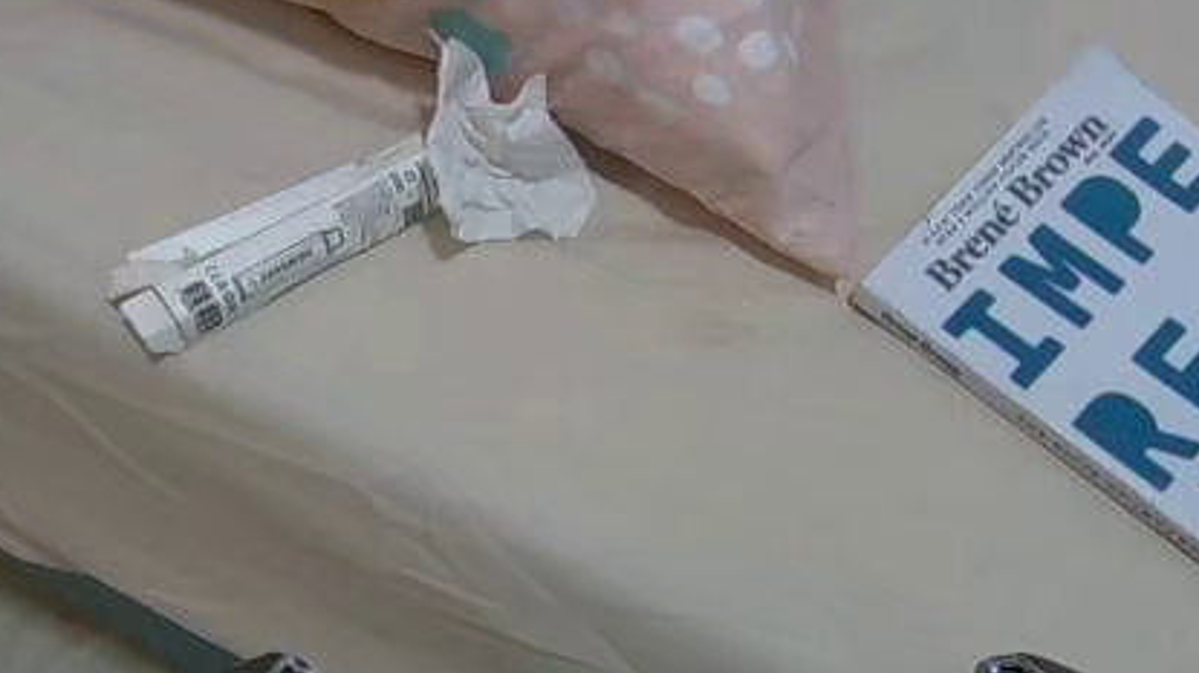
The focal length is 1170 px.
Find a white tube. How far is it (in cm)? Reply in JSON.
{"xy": [388, 194], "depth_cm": 44.8}
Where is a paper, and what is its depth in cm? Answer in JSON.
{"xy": [509, 171], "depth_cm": 45.9}
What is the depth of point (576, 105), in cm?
45.6
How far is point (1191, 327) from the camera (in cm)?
45.2
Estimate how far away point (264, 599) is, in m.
0.481
